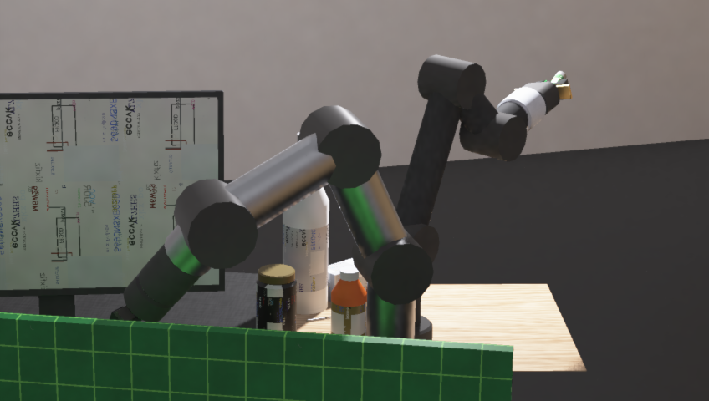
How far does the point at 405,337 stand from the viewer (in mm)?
2492

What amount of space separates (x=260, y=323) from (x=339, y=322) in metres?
0.128

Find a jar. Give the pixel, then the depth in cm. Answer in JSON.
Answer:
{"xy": [276, 298], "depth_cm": 265.4}

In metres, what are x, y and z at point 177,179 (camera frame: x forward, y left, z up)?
(2.558, 0.268, 0.032)

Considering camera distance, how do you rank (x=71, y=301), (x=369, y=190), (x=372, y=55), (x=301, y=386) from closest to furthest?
(x=301, y=386) → (x=369, y=190) → (x=71, y=301) → (x=372, y=55)

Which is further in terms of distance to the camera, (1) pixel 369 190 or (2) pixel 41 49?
(2) pixel 41 49

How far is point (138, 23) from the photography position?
17.779ft

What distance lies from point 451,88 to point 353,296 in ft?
1.180

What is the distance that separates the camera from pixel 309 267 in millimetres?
2777

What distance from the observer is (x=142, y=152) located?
2.539 m

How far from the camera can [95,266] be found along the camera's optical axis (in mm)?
2587

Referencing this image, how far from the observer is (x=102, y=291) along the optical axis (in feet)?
8.534

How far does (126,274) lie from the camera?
2.597 m

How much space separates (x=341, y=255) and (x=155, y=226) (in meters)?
2.449

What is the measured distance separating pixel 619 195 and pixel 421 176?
10.119 ft

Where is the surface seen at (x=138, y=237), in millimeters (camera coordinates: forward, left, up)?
(2580, 330, -57)

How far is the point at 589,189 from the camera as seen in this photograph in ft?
18.574

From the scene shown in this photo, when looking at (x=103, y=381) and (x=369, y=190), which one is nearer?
(x=103, y=381)
